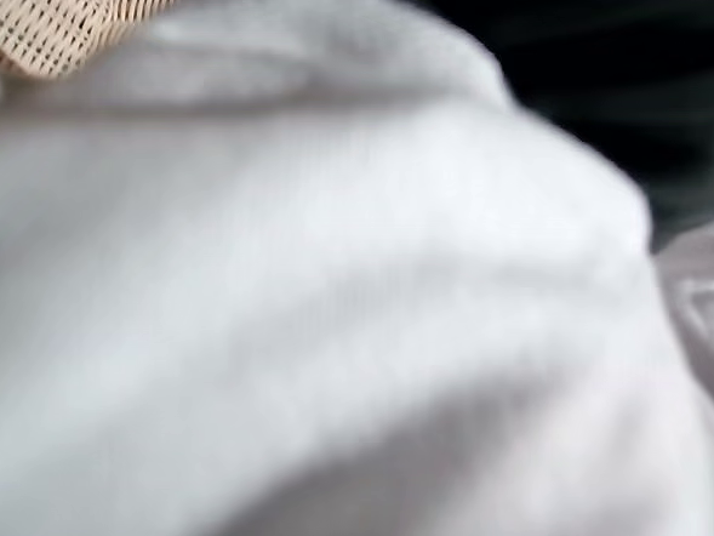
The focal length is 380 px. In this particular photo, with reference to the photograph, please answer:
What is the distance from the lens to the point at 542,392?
0.072m

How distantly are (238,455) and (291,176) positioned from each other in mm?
50

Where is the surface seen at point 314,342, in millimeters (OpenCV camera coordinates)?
(-8, 14, 69)

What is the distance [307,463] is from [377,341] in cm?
2.4

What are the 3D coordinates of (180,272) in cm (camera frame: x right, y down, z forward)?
(-2.9, 0.1, 6.4)

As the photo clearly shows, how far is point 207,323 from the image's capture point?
0.065m

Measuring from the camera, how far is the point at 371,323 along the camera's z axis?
0.231ft

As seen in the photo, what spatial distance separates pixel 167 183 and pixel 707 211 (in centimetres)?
14.4

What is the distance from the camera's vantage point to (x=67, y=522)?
0.179 ft

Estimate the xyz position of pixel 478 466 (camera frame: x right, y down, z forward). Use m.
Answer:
(0.022, 0.035, 0.066)

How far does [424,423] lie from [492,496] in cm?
1.6

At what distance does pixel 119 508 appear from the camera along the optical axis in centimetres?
5.7

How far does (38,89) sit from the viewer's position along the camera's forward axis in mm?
84

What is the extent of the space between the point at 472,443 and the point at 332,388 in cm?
2.7

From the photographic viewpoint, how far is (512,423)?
69 millimetres

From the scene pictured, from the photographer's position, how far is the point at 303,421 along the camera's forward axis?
0.216 feet

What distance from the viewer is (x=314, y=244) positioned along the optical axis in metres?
0.071
